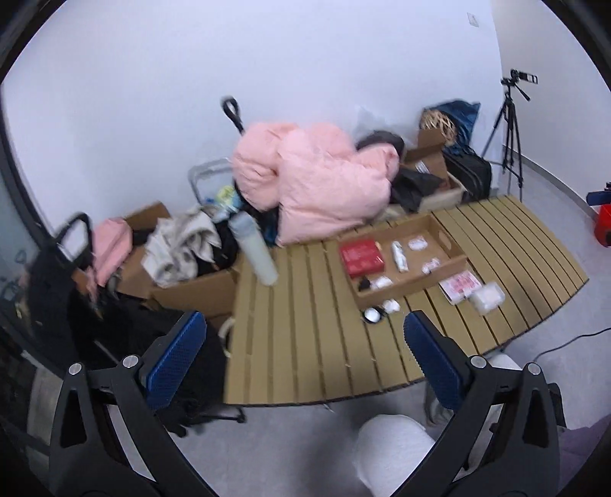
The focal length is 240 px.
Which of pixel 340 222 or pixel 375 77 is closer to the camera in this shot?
pixel 340 222

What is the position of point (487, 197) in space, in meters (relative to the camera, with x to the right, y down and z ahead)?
(0.968, -0.246, 0.938)

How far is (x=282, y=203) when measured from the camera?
0.735m

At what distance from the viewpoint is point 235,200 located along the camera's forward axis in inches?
36.93

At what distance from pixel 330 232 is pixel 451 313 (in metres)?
0.440

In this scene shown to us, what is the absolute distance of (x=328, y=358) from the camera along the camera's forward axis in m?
0.476

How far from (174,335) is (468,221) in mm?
865

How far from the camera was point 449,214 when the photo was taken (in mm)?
720

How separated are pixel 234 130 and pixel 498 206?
122.3cm

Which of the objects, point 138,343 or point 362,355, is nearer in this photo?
point 362,355

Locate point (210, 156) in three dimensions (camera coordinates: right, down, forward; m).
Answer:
(-0.476, -0.447, 1.080)

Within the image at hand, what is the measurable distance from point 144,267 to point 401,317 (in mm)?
956

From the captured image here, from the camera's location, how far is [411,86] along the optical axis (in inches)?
36.09

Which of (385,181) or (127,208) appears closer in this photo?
(385,181)

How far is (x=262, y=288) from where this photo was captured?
2.264 feet

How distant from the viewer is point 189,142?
101.9 centimetres

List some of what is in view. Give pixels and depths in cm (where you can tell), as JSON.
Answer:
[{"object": "pink packet", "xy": [460, 285], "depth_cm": 49.3}, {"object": "red box", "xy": [361, 257], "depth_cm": 63.0}, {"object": "tripod", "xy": [510, 129]}, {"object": "pink puffy coat", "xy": [316, 183], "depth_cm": 69.1}, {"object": "clear plastic box", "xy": [487, 298]}, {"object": "shallow cardboard tray", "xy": [446, 238], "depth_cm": 57.8}]

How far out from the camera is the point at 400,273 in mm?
597
